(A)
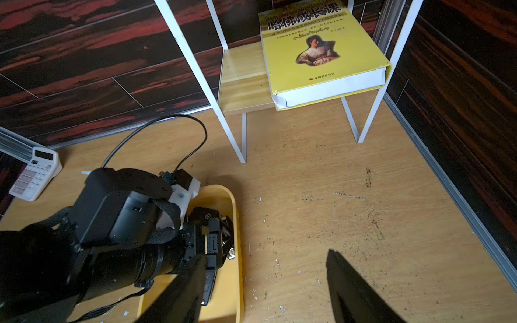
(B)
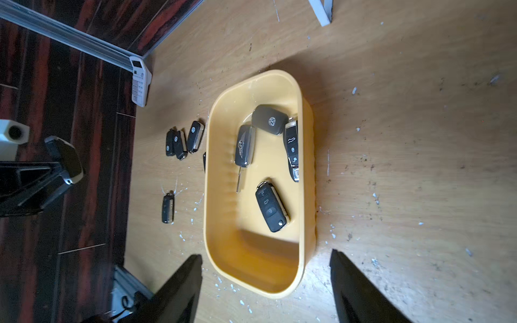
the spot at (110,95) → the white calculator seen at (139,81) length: 17.0 cm
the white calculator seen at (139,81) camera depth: 63.6 cm
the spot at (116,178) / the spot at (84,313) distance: 42.4 cm
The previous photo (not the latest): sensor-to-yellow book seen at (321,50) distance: 29.7 cm
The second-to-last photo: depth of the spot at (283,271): 32.9 cm
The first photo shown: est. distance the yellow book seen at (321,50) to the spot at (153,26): 38.8 cm
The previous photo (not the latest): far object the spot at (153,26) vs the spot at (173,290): The spot at (153,26)
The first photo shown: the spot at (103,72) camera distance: 49.2 cm
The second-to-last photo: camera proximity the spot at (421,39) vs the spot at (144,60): The spot at (421,39)
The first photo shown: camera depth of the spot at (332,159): 42.3 cm
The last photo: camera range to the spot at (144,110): 64.4 cm
